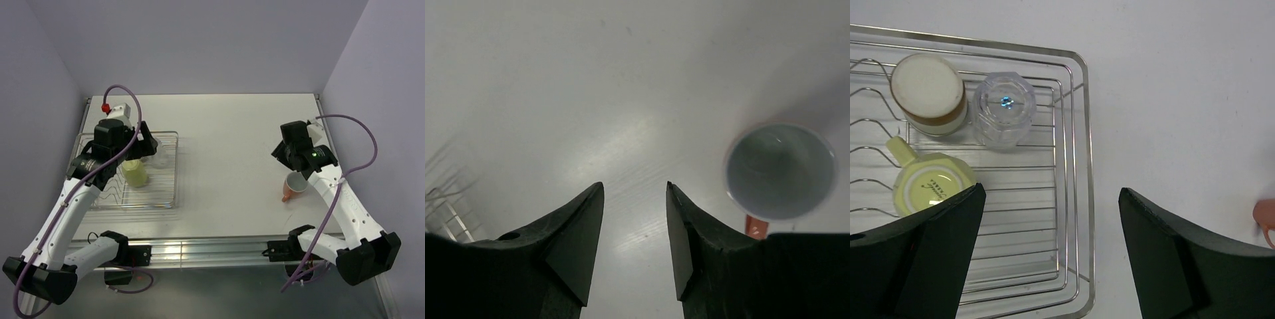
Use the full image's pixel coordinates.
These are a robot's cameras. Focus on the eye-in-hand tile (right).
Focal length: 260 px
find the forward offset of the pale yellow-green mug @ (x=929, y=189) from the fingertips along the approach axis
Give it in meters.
0.041 m
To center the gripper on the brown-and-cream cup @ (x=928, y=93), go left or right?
left
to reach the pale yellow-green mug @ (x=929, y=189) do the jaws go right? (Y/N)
N
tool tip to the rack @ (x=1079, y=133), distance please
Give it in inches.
11.1 in
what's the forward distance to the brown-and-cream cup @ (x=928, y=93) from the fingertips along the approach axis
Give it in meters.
0.129 m
